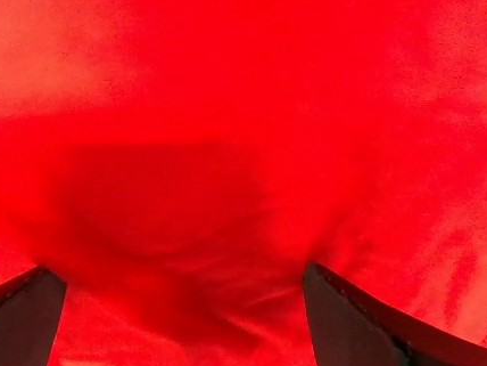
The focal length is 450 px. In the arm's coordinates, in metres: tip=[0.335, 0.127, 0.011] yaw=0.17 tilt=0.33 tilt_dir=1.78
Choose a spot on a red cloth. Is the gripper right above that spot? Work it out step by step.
Red cloth: pixel (168, 124)
Spot straight below the gripper: (184, 273)
Gap right in the image ≈ -0.002 m
Gap up in the image ≈ 0.053 m
Image right, in the arm's axes = (cos(yaw), sin(yaw)) = (cos(0.17), sin(0.17)) = (0.986, 0.169)
Image up, in the arm's axes = (-sin(yaw), cos(yaw)) = (-0.169, 0.986)
Move = gap right × image right + gap up × image up = -0.002 × (0.986, 0.169) + 0.053 × (-0.169, 0.986) = (-0.011, 0.052) m
Target = tip + move = (0.335, 0.127) + (-0.011, 0.052) = (0.324, 0.179) m
Distance to move = √((-0.011)² + 0.052²) = 0.053 m
Lined up (within 0.02 m)? 0.053 ≥ 0.02, so no
